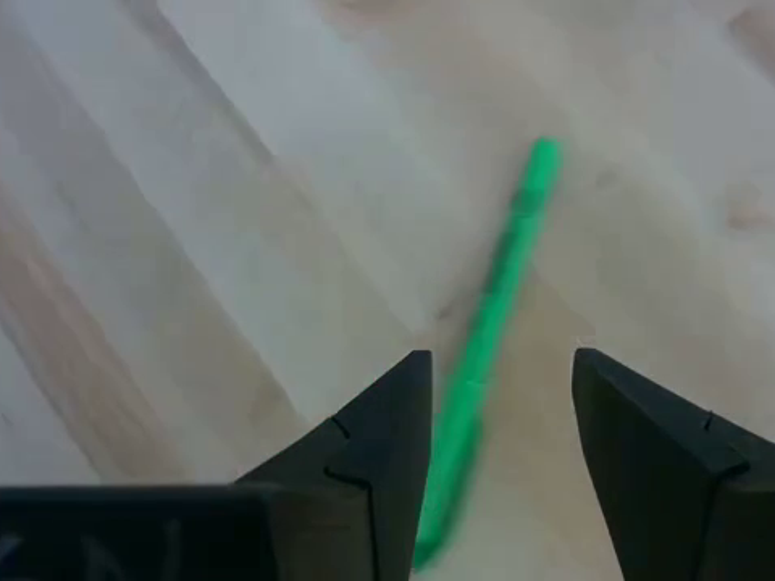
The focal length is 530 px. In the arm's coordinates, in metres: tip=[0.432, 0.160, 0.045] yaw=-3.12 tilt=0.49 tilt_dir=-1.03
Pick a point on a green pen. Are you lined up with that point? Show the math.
Green pen: at (486, 351)
Spot straight below the gripper: (546, 363)
Offset right in the image: about -0.017 m
Offset up in the image: about 0.003 m
Image right, in the arm's axes = (cos(yaw), sin(yaw)) = (cos(-3.12), sin(-3.12)) = (-1.000, -0.022)
Image up, in the arm's axes = (-sin(yaw), cos(yaw)) = (0.022, -1.000)
Move = offset right * image right + offset up * image up = -0.017 * (-1.000, -0.022) + 0.003 * (0.022, -1.000) = (0.017, -0.003) m
Target = tip + move = (0.432, 0.160) + (0.017, -0.003) = (0.449, 0.157) m
Distance to move = sqrt(0.017^2 + (-0.003)^2) = 0.017 m
Lined up (within 0.02 m)? 0.017 < 0.02, so yes
